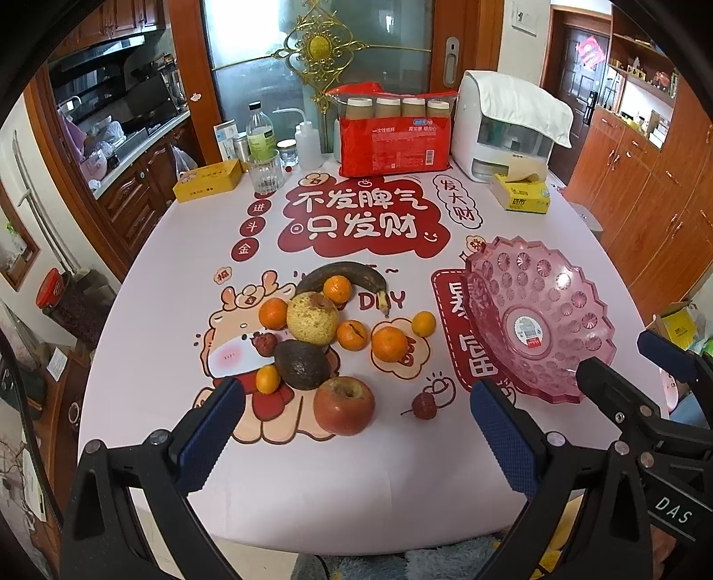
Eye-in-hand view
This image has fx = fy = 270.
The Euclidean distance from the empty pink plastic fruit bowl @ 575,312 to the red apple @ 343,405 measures 39.5 cm.
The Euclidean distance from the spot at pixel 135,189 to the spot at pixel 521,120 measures 178.0 cm.
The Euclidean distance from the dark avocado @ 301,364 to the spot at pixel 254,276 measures 20.8 cm.
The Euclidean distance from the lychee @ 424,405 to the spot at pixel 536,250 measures 32.2 cm.
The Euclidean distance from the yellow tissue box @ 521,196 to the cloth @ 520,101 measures 23.7 cm.
